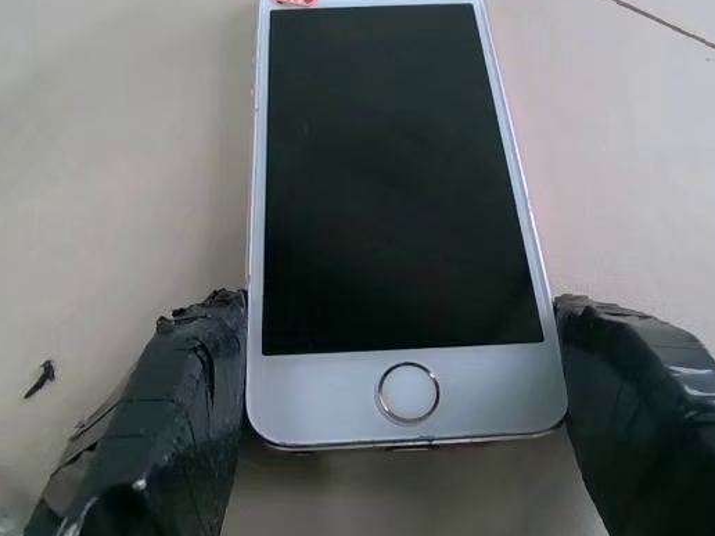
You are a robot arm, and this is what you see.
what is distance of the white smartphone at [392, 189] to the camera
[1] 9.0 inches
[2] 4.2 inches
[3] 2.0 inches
[2] 4.2 inches
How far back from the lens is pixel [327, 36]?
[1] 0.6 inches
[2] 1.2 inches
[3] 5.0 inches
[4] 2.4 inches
[3] 5.0 inches
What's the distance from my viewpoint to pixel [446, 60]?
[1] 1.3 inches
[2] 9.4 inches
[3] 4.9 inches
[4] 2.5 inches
[3] 4.9 inches
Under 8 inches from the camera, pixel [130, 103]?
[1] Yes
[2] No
[1] Yes
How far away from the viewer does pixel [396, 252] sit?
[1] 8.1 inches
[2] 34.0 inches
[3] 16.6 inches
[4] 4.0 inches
[4] 4.0 inches
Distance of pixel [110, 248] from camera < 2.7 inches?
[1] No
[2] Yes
[1] No
